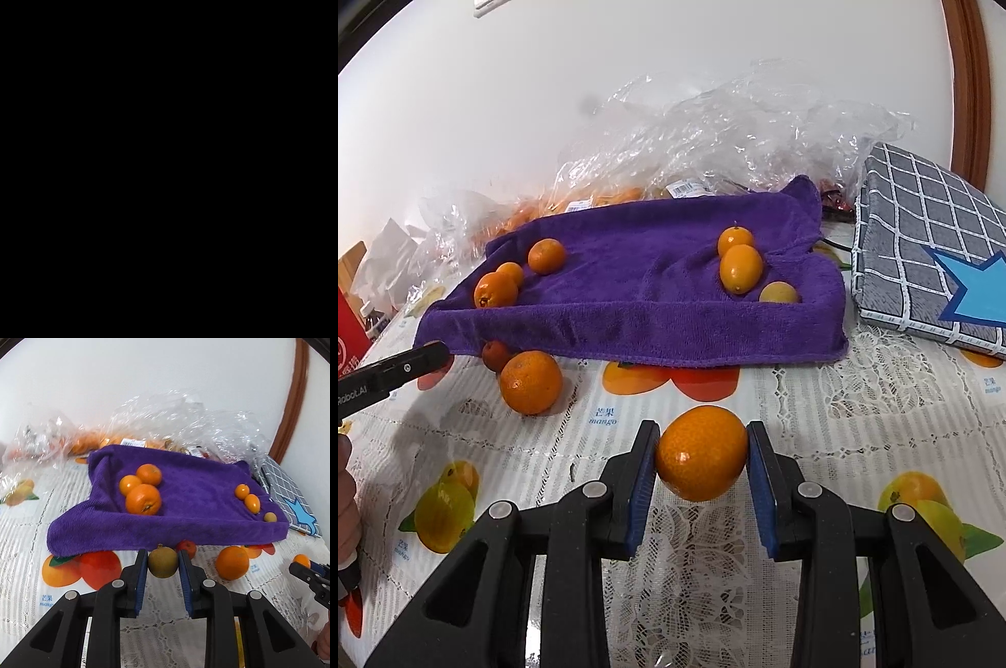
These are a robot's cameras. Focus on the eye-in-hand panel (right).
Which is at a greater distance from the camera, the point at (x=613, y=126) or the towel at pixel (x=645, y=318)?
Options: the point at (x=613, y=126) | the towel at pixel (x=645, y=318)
the point at (x=613, y=126)
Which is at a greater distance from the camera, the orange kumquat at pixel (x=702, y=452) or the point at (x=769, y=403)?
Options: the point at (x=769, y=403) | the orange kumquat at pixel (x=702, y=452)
the point at (x=769, y=403)
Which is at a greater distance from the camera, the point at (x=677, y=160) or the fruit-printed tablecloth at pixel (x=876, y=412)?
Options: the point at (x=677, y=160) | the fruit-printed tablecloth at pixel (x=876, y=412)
the point at (x=677, y=160)
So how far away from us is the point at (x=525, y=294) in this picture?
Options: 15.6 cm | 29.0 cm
29.0 cm
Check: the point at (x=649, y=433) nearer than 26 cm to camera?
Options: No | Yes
Yes
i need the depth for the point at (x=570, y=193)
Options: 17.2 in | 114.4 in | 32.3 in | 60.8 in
17.2 in
